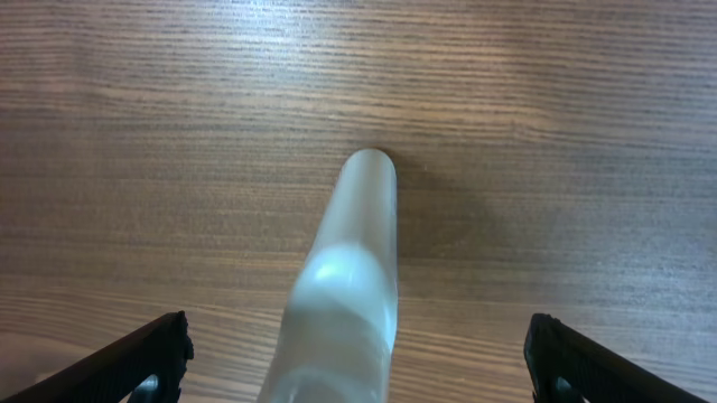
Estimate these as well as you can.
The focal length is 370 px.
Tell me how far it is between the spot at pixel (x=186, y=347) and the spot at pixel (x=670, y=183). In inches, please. approx. 8.0 in
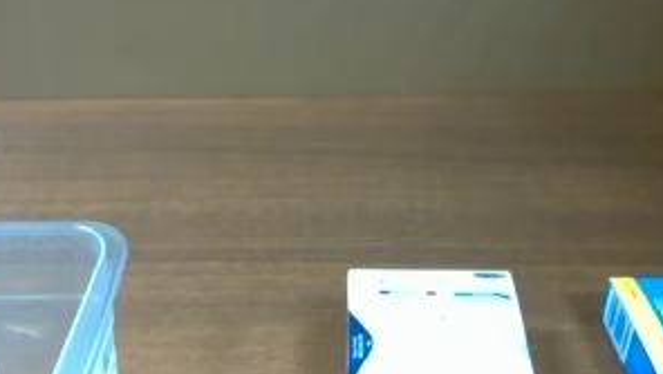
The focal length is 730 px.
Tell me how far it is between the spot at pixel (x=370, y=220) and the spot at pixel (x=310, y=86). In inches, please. approx. 8.0 in
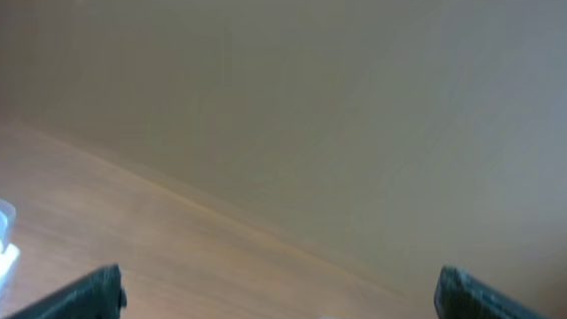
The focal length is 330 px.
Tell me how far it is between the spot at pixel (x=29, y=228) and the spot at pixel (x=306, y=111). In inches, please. approx. 15.2 in
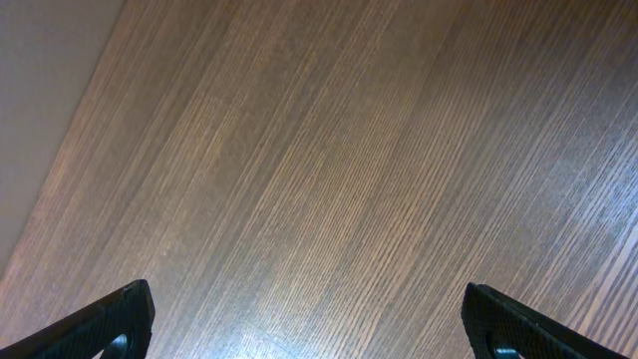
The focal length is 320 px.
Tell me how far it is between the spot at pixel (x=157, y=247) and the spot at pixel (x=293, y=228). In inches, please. approx. 5.7 in
